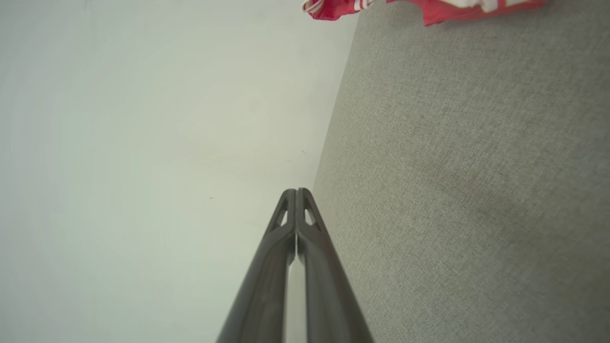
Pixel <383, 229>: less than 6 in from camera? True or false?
false
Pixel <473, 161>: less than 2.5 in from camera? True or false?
false
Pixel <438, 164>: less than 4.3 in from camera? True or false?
false
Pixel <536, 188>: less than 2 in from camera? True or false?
false
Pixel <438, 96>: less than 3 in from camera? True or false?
false
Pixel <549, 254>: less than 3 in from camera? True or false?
false
